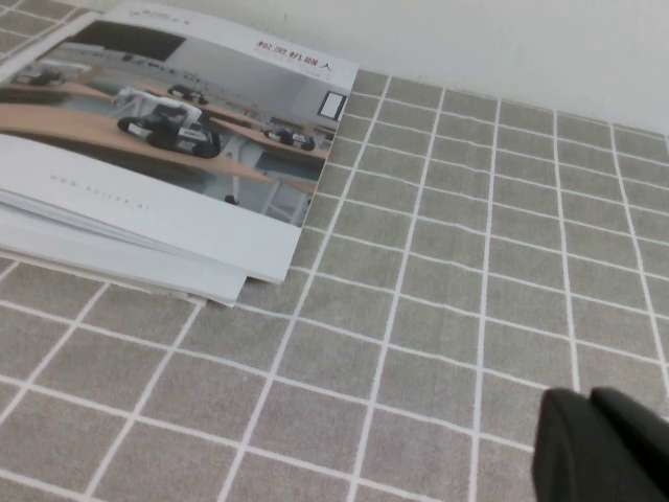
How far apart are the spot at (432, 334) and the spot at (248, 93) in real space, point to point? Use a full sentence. The Euclidean distance from the spot at (432, 334) to the spot at (248, 93) measures 23.7 cm.
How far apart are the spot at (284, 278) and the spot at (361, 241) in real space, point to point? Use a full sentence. The Euclidean distance from the spot at (284, 278) to the spot at (361, 241) measures 6.5 cm.
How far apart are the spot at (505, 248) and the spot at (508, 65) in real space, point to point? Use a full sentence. The Euclidean distance from the spot at (505, 248) to the spot at (508, 65) measures 21.7 cm.
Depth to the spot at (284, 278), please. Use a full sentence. The depth of the spot at (284, 278) is 33.6 cm.
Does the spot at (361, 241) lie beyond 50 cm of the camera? nope
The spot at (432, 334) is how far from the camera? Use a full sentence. The estimated depth of the spot at (432, 334) from the camera is 33.1 cm.
